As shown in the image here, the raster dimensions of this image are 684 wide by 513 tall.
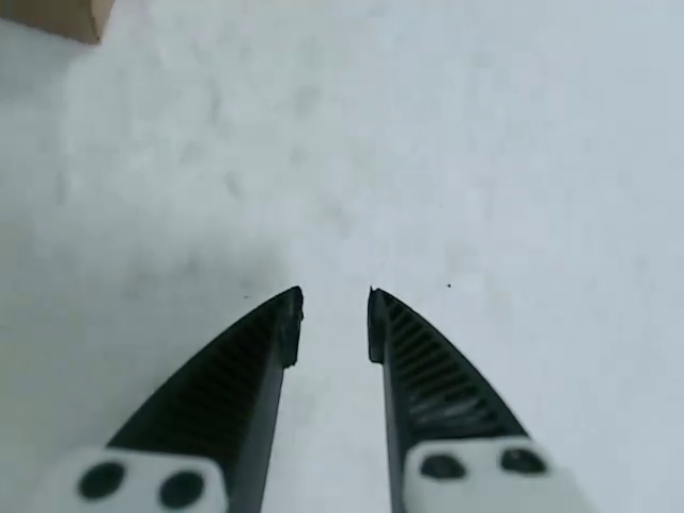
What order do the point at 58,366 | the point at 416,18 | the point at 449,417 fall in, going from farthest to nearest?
the point at 416,18, the point at 58,366, the point at 449,417

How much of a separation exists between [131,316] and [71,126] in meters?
0.066

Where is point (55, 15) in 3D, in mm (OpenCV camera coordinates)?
(-89, -74, 154)

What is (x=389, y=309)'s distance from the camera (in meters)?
0.126

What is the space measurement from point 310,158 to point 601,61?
0.150 meters

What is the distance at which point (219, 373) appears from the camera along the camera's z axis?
101 mm

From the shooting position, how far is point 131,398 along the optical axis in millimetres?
151

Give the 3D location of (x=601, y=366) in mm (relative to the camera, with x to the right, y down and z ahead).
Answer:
(106, 47, 195)

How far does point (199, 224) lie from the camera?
0.542 ft

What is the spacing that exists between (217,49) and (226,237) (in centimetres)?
7.0

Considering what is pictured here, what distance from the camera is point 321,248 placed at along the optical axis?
0.573ft

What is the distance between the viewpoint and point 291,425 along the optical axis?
0.162 m

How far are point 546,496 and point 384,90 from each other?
157 mm

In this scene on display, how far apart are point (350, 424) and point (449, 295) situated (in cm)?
6.0

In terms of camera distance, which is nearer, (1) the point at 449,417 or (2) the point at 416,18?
(1) the point at 449,417

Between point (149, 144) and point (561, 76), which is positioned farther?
point (561, 76)

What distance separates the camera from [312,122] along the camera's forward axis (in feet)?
0.599

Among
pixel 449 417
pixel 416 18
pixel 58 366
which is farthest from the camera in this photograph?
pixel 416 18

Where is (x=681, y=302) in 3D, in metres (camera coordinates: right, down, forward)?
(0.150, 0.023, 0.211)

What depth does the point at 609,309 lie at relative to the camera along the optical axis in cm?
20.1

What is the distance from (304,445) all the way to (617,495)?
0.125m

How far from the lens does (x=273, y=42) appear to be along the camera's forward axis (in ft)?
0.606
